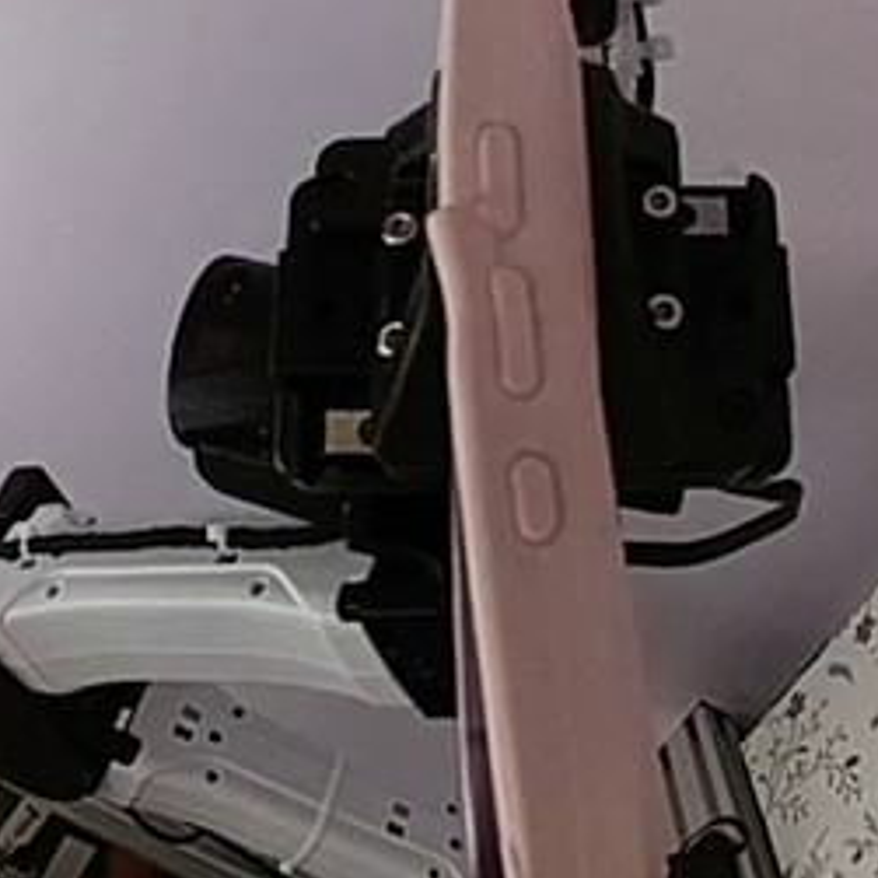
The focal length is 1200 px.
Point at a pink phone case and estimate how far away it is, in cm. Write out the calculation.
Location: (512, 229)
Edge pixels: (449, 321), (591, 307)
Apparent size = √((591 - 449)² + (321 - 307)²) = 143 px
Physical size ≈ 1.2 cm
Distance from the camera = focal length · physical size / apparent size = 1200 · 1.2 / 143 = 10.1 cm
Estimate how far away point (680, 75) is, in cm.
64.2
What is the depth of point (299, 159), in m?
0.64
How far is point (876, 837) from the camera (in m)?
0.55
